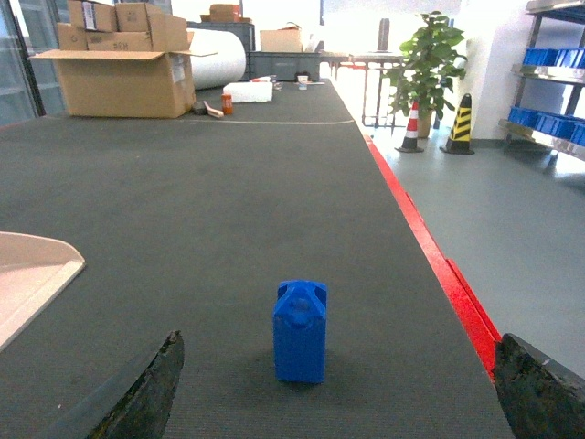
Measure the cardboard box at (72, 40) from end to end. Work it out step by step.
Actual span ≈ 7.8 cm
Opposite edges: (72, 26), (72, 49)
Span in pixels = 49 - 26 = 23 px
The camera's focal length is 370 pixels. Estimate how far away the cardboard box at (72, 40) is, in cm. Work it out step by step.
Depth = focal length * actual span / span in pixels = 370 * 7.8 / 23 = 125.5 cm
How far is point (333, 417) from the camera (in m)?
0.30
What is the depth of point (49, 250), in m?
0.48
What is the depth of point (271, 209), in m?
0.70
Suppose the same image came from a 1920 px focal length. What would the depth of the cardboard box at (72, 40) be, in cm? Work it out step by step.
Depth = focal length * actual span / span in pixels = 1920 * 7.8 / 23 = 651.1 cm
